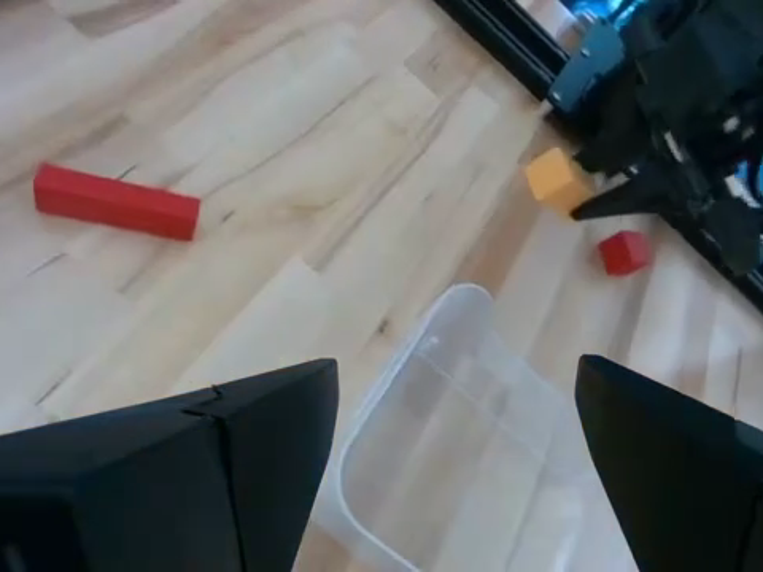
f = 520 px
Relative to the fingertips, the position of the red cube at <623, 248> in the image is higher.
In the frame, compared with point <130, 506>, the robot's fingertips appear higher.
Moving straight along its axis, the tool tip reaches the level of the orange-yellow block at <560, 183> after 11.0 in.
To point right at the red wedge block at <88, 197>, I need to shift 6.8 in to the left and 0.5 in up.
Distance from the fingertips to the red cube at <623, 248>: 15.3 in.
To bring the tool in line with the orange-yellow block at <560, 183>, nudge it right.
